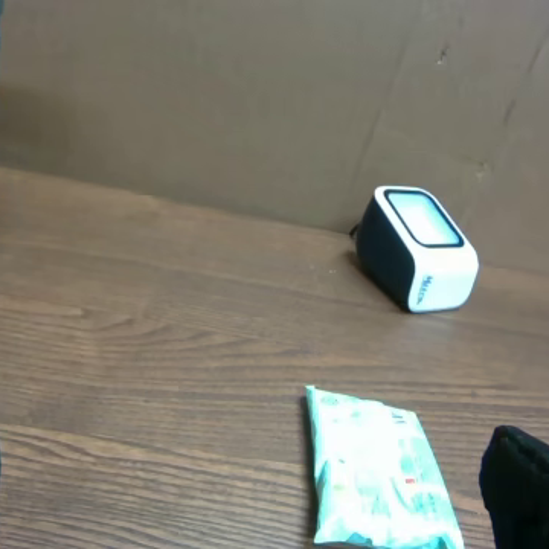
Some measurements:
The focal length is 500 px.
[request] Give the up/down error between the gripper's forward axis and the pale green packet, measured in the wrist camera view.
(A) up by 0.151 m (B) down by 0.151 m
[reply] B
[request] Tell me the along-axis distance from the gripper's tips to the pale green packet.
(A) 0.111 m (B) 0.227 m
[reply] A
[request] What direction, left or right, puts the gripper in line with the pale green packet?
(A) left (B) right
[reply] B
